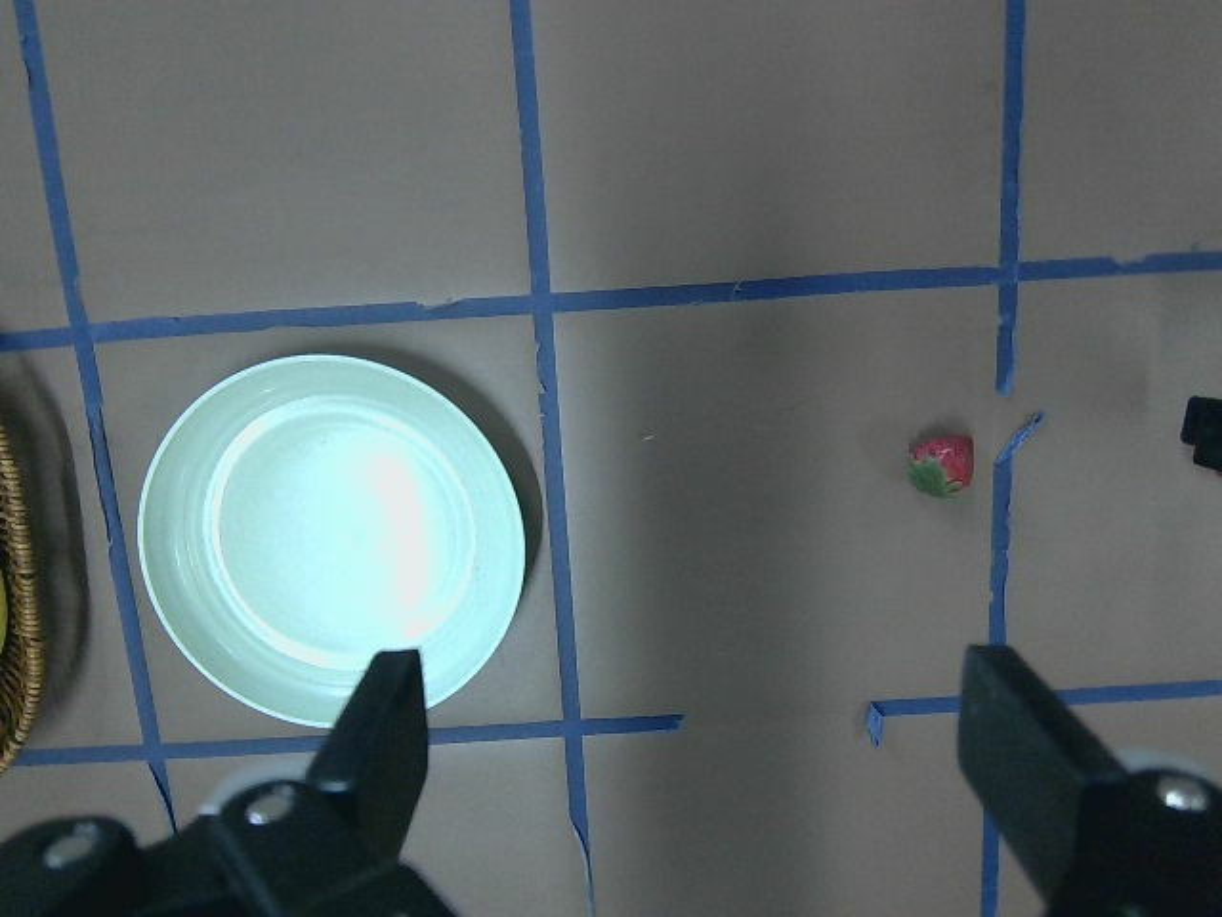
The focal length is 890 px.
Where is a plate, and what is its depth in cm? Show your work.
Pixel: (333, 516)
Edge pixels: (144, 574), (515, 500)
Size in pixels = sqrt((515 - 144)^2 + (574 - 500)^2) = 378 px
True size ≈ 19.6 cm
Depth = focal length * true size / size in pixels = 890 * 19.6 / 378 = 46.1 cm
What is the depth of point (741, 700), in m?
0.503
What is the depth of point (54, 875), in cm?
8.8
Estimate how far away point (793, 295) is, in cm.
45.6
